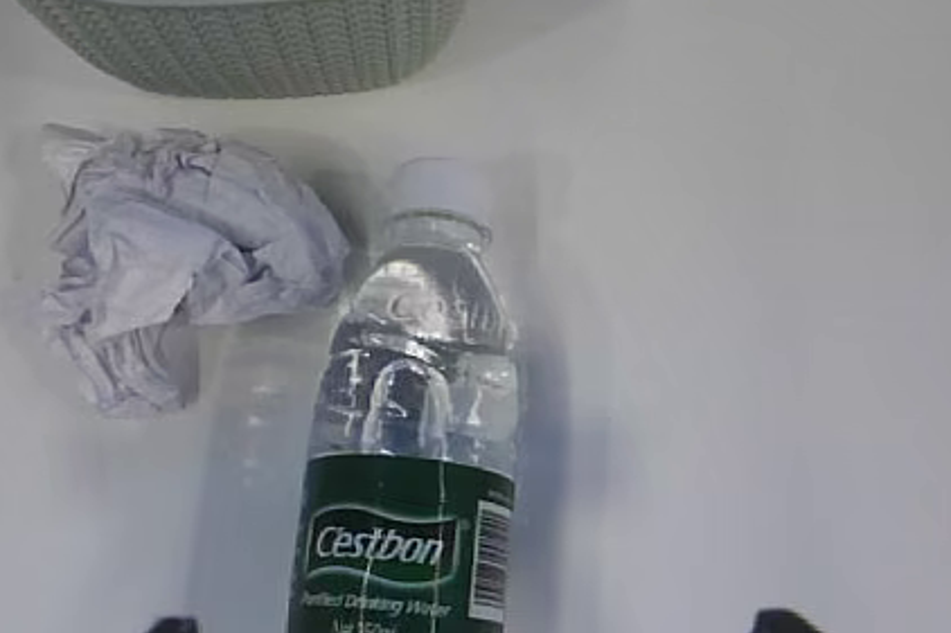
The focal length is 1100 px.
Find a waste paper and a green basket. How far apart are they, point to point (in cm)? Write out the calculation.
Waste paper: at (183, 255), depth: about 31.7 cm
Green basket: at (228, 10), depth: about 30.5 cm
Difference across the image: about 6.7 cm
Depth difference = 31.7 - 30.5 = 1.2 cm
Total distance = sqrt(difference across the image^2 + depth difference^2) = sqrt(6.7^2 + 1.2^2) = 6.8 cm
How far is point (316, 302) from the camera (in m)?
0.350
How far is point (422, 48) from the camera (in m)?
0.354
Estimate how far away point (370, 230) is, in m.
0.368
